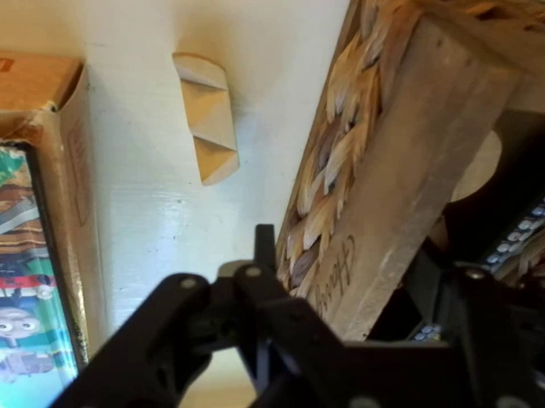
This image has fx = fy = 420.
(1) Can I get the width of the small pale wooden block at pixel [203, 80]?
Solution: 0.9 in.
